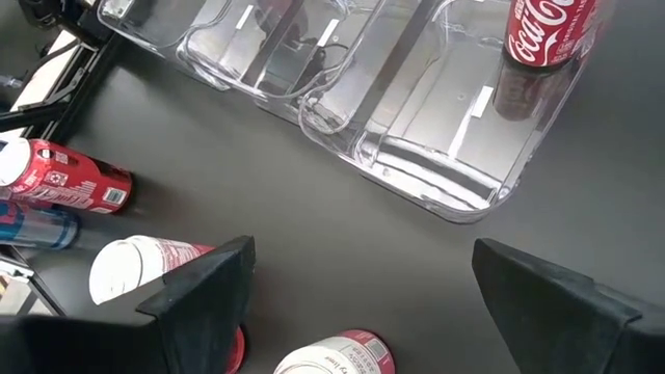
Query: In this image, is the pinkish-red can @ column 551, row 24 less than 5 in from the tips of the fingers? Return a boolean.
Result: false
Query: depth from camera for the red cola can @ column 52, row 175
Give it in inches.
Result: 14.4
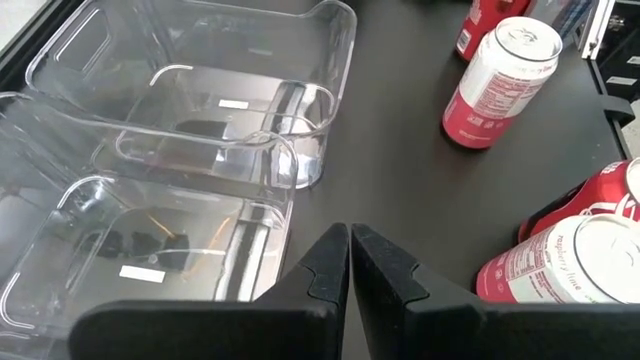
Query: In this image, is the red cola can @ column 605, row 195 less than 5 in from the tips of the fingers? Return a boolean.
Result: false
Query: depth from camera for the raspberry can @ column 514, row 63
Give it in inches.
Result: 10.4
